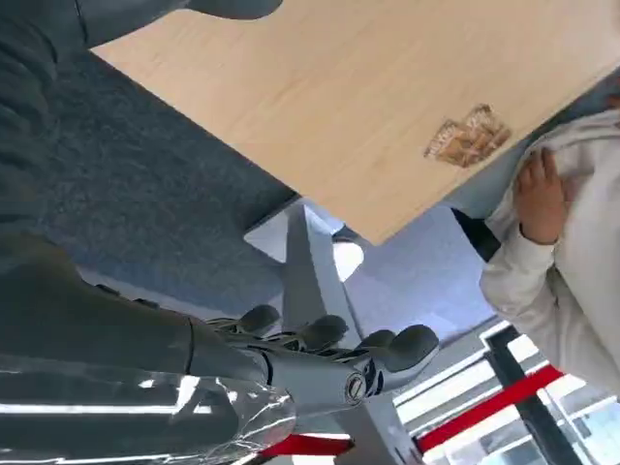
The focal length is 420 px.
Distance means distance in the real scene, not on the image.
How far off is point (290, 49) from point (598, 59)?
391 mm

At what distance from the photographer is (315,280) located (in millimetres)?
1436

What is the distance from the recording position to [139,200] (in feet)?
4.76

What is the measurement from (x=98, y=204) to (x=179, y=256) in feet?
1.30

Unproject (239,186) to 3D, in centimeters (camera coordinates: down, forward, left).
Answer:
(-16.7, 153.4, 25.3)

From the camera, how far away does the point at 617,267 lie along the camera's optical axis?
30.35 inches

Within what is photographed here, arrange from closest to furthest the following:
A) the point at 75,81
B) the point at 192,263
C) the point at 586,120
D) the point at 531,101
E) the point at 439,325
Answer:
the point at 531,101 → the point at 586,120 → the point at 75,81 → the point at 192,263 → the point at 439,325

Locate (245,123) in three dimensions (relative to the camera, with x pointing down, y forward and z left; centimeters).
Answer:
(-10.9, 42.3, 6.4)

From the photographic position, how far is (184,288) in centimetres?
189.0

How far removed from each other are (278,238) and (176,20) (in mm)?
1422

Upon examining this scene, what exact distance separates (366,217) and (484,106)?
0.21 meters

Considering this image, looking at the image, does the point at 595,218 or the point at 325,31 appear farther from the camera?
the point at 595,218

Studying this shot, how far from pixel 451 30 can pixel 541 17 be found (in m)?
0.11

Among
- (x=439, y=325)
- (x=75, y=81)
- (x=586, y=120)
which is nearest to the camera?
(x=586, y=120)

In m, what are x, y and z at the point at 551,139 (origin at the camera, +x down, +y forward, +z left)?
(-0.179, 0.791, -0.467)

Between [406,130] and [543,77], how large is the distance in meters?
0.18

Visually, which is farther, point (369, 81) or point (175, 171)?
point (175, 171)

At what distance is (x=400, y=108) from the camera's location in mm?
468

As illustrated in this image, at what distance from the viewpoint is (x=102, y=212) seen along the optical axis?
1448 mm

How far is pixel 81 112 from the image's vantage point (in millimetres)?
1172

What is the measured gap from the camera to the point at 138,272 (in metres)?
1.73

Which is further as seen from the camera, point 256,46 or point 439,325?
point 439,325

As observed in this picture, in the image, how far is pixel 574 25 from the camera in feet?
1.47
